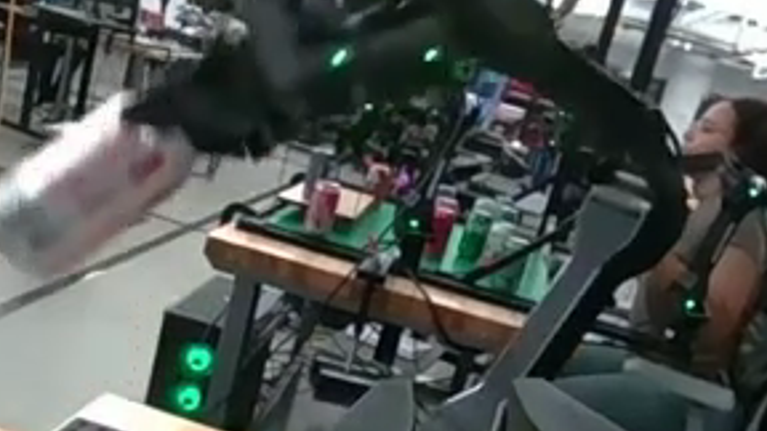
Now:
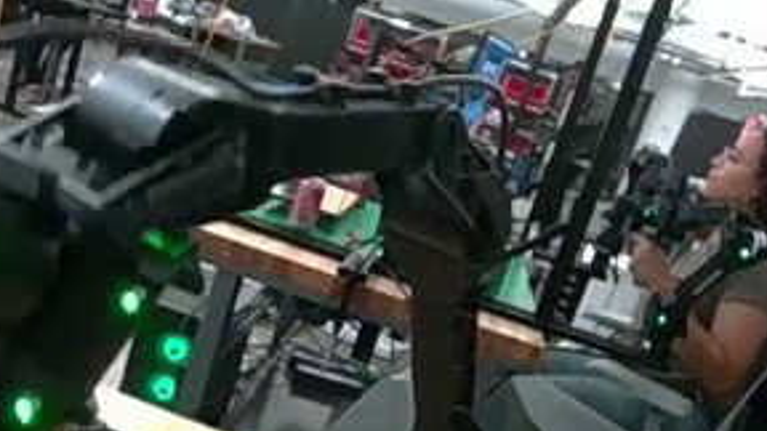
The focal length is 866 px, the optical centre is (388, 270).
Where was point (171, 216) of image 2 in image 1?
moved
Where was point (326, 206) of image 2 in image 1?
[341, 209]
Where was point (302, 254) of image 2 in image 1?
[319, 258]
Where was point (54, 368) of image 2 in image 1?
moved
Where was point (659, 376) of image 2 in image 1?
[684, 364]
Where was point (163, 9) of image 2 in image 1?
[171, 21]
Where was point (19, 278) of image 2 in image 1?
moved
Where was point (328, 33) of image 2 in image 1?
hidden
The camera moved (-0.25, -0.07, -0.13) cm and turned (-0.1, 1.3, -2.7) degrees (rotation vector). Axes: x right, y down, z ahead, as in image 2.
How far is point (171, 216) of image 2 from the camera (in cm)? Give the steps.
Same point in image 1: it moved, so can't triangulate
Estimated depth ~ 35.3 cm
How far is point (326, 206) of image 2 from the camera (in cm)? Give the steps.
Same point in image 1: (341, 209)
Lens distortion: small
Corrected for the turn = (341, 209) rotated by (0.1, -1.3, 2.7) degrees = (324, 205)
Shift in x = 324 - 326 = -2 px, too small to triangulate
Estimated depth ~ 210.3 cm
